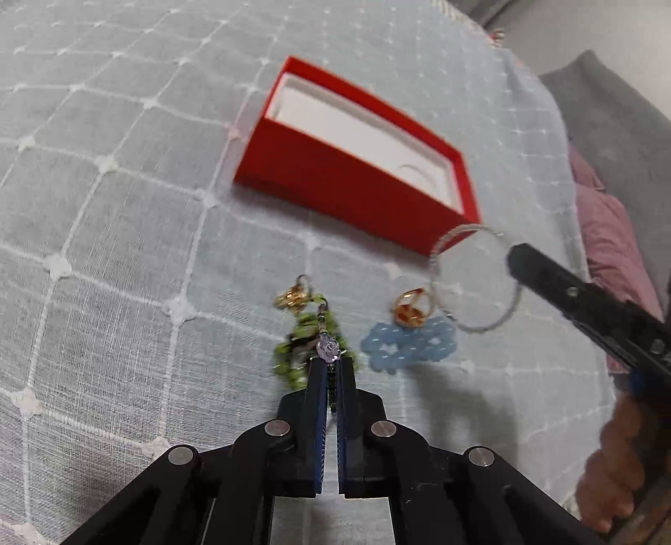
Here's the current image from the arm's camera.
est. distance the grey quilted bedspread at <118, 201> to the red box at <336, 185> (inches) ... 5.3
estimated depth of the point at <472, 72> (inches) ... 22.6
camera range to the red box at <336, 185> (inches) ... 7.4
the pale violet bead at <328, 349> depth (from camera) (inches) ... 4.8
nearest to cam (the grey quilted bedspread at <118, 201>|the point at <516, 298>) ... grey quilted bedspread at <118, 201>
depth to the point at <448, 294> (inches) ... 9.9
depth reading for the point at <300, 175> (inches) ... 7.1
